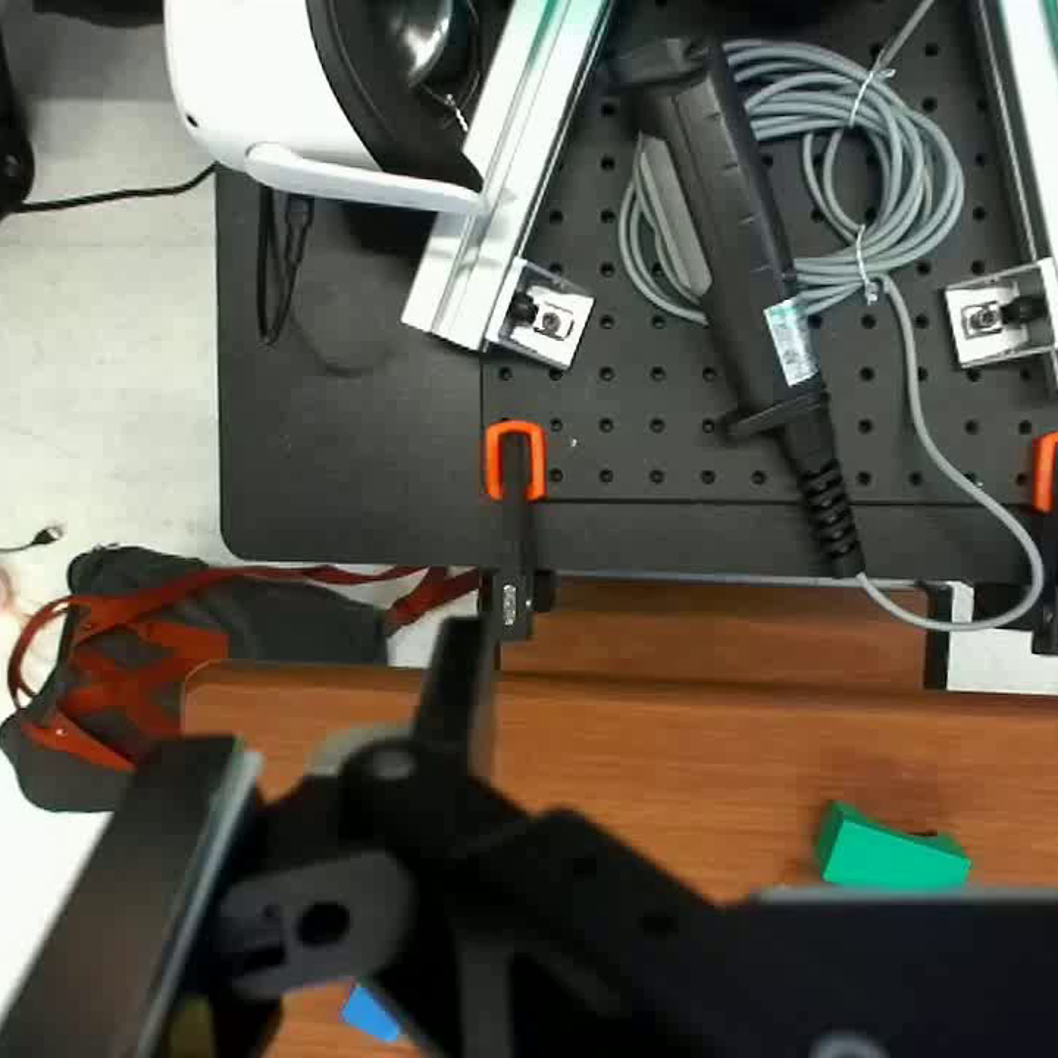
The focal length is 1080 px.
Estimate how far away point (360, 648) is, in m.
1.220
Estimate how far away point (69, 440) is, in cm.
133.3
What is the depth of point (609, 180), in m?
0.504
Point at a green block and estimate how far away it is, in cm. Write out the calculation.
Position in the image: (873, 857)
Edge pixels: (817, 837), (963, 882)
Span in pixels = sqrt((963 - 817)^2 + (882 - 837)^2) = 153 px
True span: about 6.6 cm
Depth = focal length * true span / span in pixels = 1080 * 6.6 / 153 = 46.6 cm
